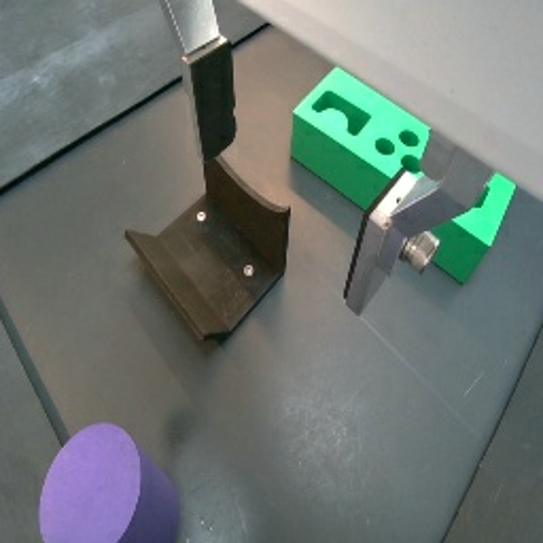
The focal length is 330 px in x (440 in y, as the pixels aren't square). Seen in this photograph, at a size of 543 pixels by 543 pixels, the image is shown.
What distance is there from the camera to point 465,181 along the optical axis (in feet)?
0.28

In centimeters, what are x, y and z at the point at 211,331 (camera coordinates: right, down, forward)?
(-4.7, 3.9, 28.4)

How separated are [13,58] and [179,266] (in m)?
0.28

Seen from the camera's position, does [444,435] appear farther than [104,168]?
No

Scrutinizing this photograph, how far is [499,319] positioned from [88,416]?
39.0cm

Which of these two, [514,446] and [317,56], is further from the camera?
[317,56]

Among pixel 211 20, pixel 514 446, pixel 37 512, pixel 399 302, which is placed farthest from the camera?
pixel 399 302

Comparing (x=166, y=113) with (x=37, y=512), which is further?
(x=166, y=113)

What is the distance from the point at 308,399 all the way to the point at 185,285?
0.14m

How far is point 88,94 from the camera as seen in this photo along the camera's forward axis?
1.401 feet

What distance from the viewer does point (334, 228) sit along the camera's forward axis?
37.3cm

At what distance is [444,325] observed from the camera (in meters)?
0.32

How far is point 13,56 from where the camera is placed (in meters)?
0.39

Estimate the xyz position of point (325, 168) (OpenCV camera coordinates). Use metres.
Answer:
(0.071, -0.091, 0.392)

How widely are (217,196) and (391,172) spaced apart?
7.30 inches

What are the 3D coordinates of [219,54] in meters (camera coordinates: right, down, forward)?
(-0.019, -0.067, 0.135)

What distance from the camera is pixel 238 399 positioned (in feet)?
0.95

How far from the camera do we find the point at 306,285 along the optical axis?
340 mm

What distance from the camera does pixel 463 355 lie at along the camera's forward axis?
0.31 m

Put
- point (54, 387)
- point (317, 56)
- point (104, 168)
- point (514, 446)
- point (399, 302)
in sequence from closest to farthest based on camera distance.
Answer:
1. point (514, 446)
2. point (54, 387)
3. point (399, 302)
4. point (104, 168)
5. point (317, 56)

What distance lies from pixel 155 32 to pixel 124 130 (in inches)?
4.78

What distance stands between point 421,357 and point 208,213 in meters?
0.24

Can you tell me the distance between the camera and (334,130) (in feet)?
1.21
